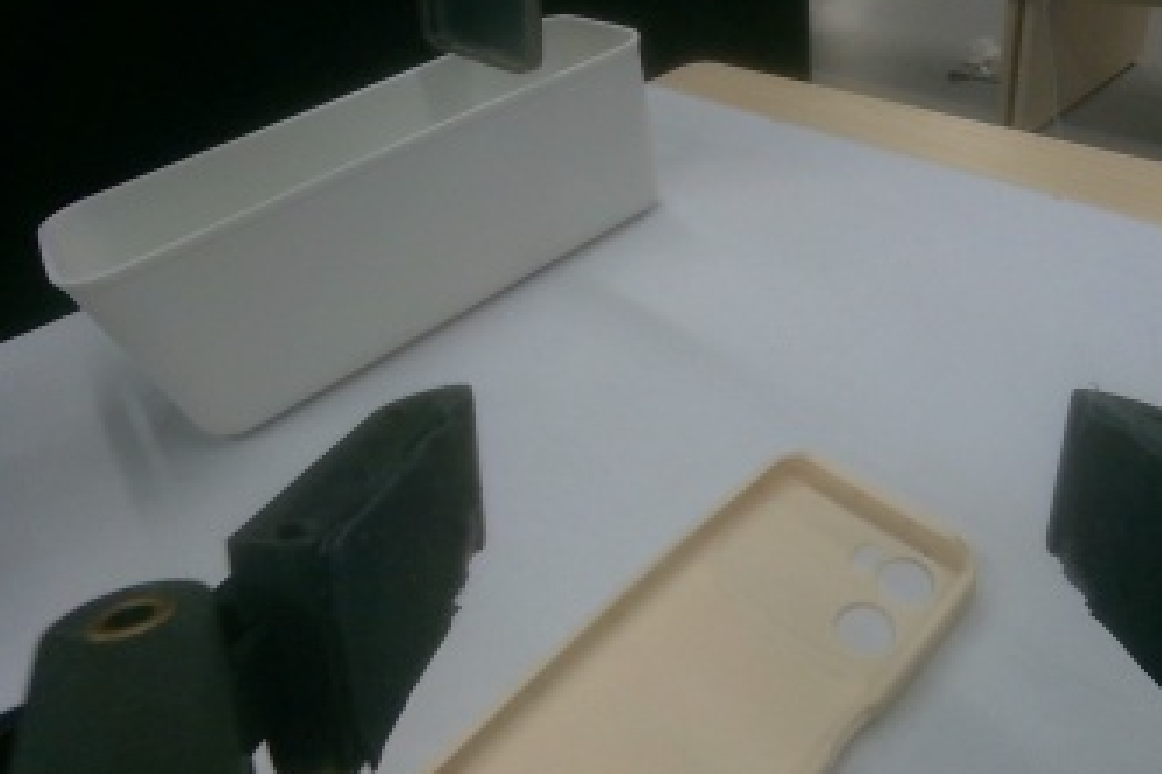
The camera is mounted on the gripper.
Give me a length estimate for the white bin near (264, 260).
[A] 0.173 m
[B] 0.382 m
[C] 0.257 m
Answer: C
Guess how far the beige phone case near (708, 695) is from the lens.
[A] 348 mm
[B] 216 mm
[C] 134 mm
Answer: B
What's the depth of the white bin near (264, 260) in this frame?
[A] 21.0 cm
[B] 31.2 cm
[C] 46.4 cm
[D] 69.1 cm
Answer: B
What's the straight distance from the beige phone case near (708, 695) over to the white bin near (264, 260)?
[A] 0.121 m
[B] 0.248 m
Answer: B
